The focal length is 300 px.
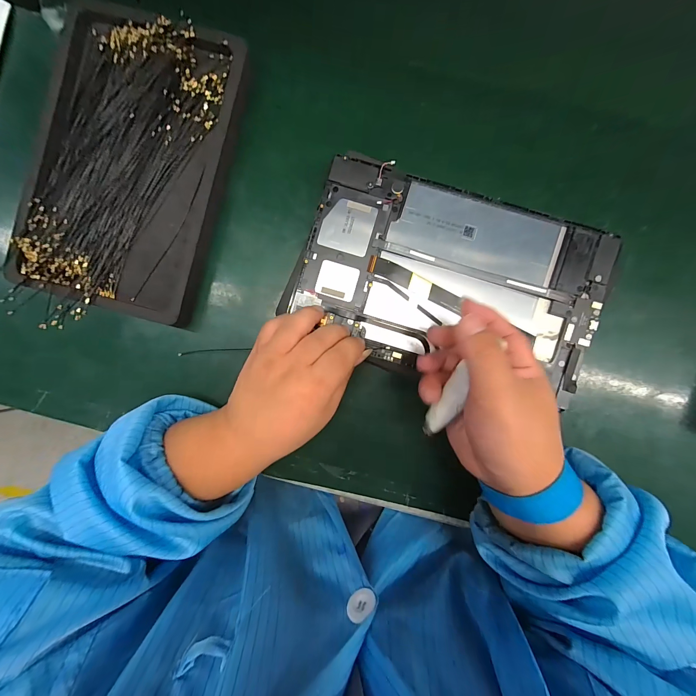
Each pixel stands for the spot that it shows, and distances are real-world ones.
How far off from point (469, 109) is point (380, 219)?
0.42m

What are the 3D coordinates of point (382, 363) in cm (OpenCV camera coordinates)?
(2.9, 1.3, 24.8)

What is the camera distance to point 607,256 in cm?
23.6

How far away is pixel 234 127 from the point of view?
25.4 centimetres

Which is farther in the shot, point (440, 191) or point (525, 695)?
point (440, 191)

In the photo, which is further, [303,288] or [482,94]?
[482,94]

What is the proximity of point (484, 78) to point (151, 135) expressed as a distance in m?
0.50

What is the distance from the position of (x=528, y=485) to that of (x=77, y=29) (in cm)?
47.7

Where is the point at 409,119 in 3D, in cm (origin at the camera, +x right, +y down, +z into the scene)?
(10.9, -40.5, 52.8)

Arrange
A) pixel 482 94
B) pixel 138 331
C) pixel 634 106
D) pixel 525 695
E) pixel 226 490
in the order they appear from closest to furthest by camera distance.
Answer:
pixel 525 695
pixel 226 490
pixel 138 331
pixel 634 106
pixel 482 94

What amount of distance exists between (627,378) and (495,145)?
41.9cm

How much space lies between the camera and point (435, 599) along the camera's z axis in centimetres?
20.9

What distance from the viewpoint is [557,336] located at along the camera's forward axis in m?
0.24

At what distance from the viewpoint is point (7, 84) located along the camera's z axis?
270mm

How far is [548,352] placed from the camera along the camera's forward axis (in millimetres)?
243

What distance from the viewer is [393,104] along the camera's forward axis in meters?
0.52

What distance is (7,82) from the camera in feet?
0.89

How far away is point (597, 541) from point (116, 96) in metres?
0.46

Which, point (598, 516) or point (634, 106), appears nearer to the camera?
point (598, 516)

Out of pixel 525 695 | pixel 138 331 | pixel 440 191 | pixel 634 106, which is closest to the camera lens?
pixel 525 695

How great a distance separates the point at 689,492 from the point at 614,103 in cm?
44.7

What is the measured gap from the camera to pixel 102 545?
0.17 meters

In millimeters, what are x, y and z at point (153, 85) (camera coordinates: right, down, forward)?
(-162, -218, 248)
